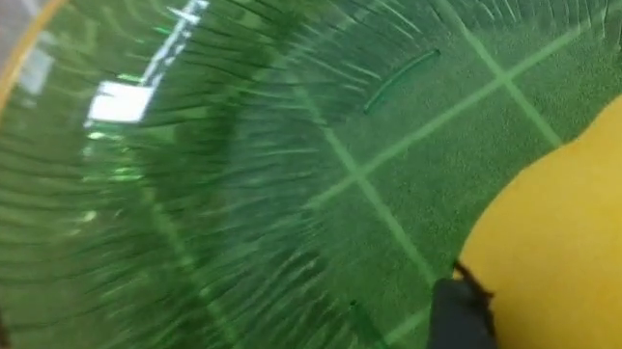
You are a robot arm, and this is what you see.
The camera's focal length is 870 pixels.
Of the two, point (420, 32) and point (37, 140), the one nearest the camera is point (37, 140).
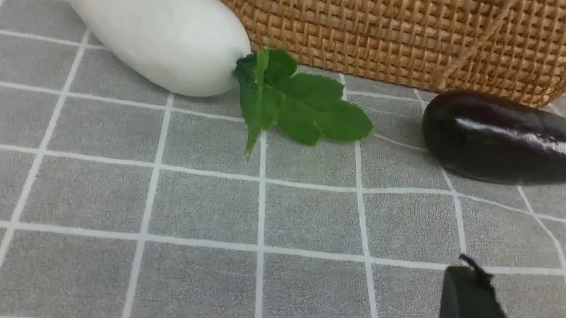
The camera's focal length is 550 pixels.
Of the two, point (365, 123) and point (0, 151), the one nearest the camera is point (0, 151).
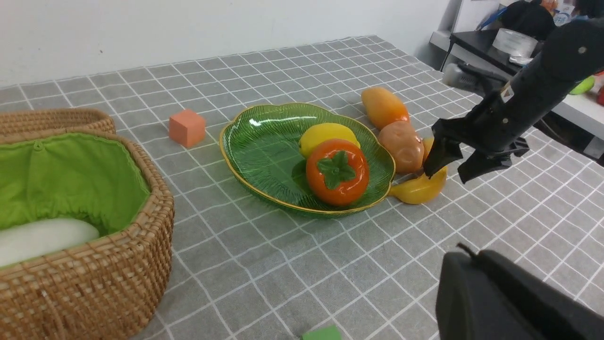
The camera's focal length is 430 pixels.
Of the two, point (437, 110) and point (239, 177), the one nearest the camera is point (239, 177).
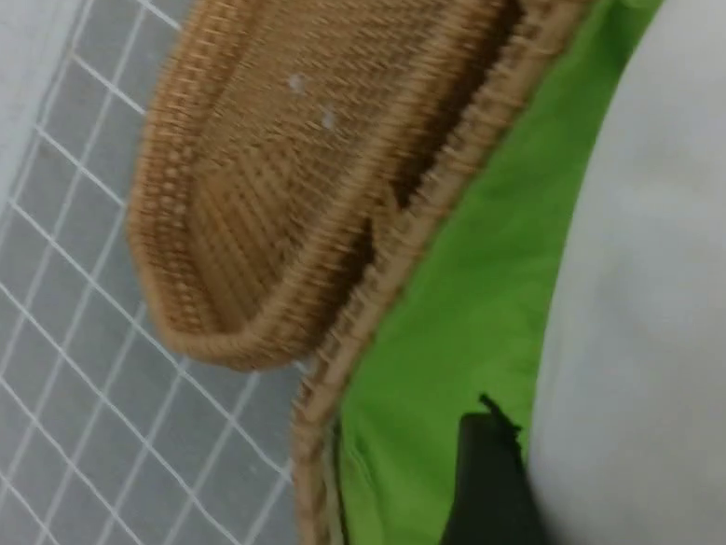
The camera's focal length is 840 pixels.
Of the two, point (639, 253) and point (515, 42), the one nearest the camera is point (639, 253).
